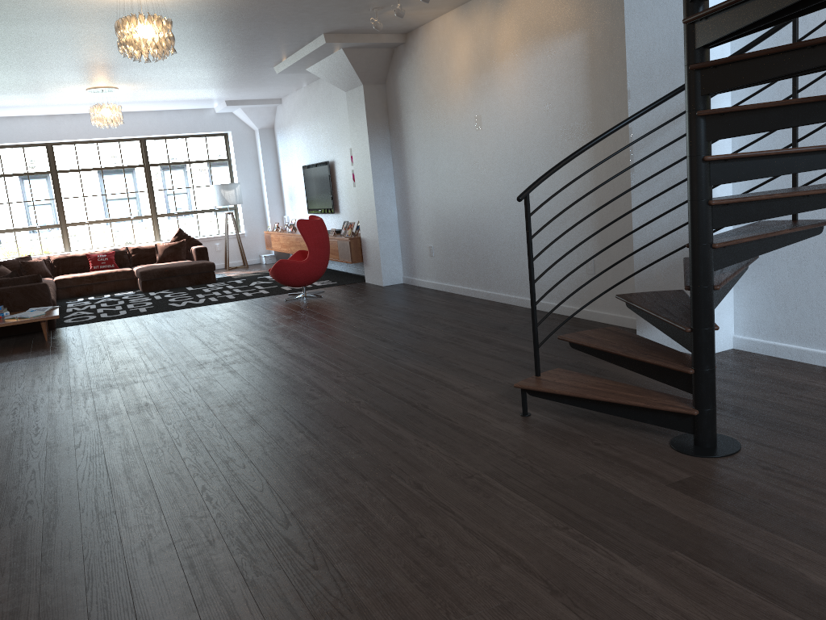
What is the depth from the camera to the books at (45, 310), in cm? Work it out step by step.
Edge pixels: (27, 311), (59, 307)
Physical size across the line of sight ≈ 37.1 cm
Size in the image = √((59 - 27)² + (311 - 307)²) = 32 px
Focal length ≈ 720 px
Depth = focal length · physical size / size in the image = 720 · 37.1 / 32 = 834.8 cm
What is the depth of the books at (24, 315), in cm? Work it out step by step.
Edge pixels: (4, 318), (48, 310)
Physical size across the line of sight ≈ 47.5 cm
Size in the image = √((48 - 4)² + (318 - 310)²) = 45 px
Depth = focal length · physical size / size in the image = 720 · 47.5 / 45 = 760.0 cm
